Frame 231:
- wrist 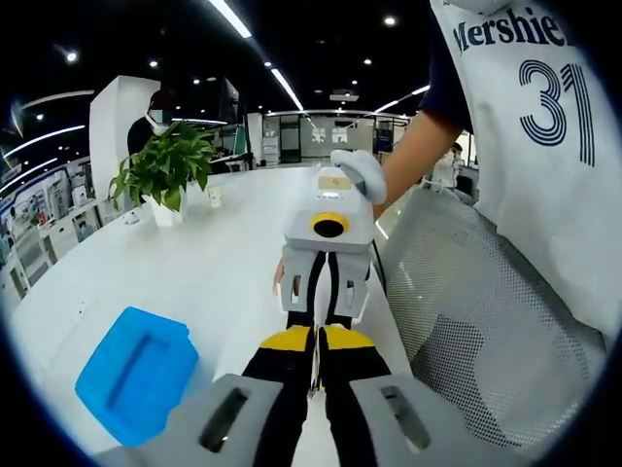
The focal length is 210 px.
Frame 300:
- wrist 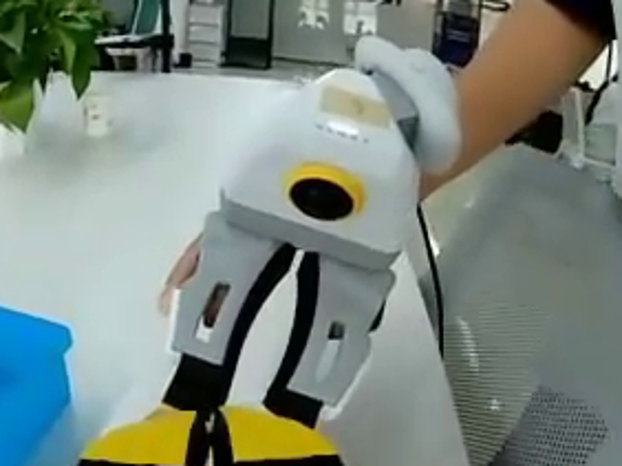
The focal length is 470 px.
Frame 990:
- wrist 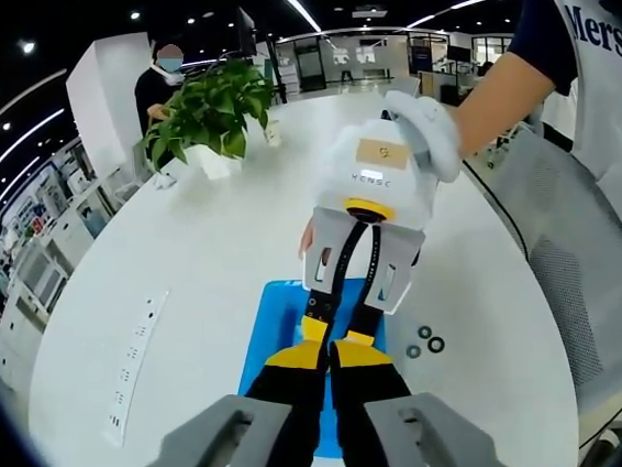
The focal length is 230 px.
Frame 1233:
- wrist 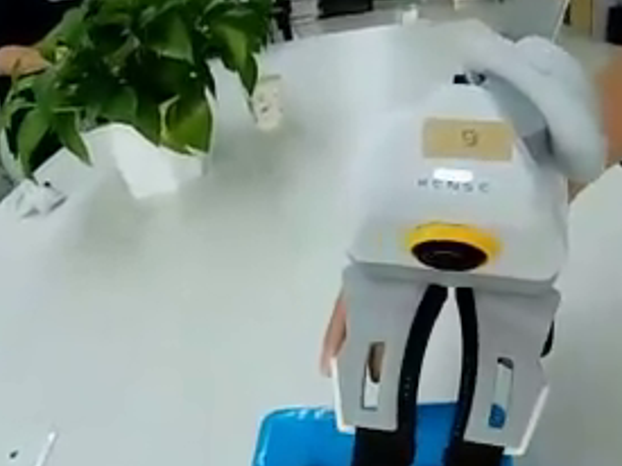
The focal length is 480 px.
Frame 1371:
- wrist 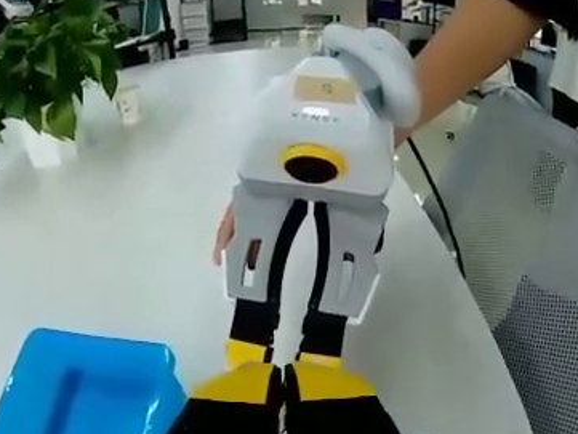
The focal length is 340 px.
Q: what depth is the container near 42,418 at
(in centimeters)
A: ~17cm.
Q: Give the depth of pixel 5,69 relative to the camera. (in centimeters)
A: ~37cm.
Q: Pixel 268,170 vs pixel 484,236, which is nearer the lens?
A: Pixel 268,170.
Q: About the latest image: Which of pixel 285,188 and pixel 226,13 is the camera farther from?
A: Pixel 226,13.
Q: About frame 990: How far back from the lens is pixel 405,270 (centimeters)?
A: ~16cm.
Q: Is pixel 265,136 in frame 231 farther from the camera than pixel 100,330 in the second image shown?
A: Yep.
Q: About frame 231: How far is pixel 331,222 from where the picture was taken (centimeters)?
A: ~14cm.
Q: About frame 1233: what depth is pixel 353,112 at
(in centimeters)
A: ~78cm.
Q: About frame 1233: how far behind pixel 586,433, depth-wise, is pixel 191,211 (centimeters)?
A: ~36cm.
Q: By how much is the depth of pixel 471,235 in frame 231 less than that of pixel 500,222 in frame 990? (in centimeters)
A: 8cm.
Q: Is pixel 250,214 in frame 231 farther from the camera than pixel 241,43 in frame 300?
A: Nope.
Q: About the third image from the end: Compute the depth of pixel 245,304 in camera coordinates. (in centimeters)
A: ~29cm.
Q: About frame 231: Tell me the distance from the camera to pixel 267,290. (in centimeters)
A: ~31cm.
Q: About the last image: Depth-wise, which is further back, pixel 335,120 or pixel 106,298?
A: Pixel 106,298.
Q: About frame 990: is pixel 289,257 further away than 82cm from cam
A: Nope.
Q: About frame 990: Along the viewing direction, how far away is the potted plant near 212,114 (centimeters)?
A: ~46cm.
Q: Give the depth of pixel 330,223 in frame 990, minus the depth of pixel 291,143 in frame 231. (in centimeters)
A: -540cm.
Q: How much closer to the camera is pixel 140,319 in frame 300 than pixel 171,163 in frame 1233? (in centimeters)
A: 30cm.
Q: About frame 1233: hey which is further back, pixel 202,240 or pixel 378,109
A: Pixel 378,109.
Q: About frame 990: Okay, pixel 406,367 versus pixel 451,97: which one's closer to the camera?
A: Pixel 406,367.
